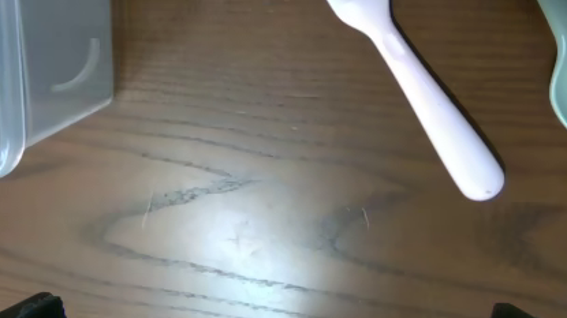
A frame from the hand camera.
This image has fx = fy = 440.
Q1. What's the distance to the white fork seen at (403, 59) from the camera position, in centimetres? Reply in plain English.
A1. The estimated depth of the white fork seen at (403, 59) from the camera is 21.6 cm.

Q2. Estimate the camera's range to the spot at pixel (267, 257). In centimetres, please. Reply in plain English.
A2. The spot at pixel (267, 257) has a depth from the camera of 25.7 cm.

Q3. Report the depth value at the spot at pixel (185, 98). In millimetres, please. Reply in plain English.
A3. From the lens, the spot at pixel (185, 98) is about 236 mm away.

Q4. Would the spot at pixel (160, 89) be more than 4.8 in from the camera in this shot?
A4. Yep.

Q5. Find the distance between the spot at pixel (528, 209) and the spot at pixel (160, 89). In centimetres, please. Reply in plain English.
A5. distance from the spot at pixel (528, 209) to the spot at pixel (160, 89) is roughly 20.3 cm

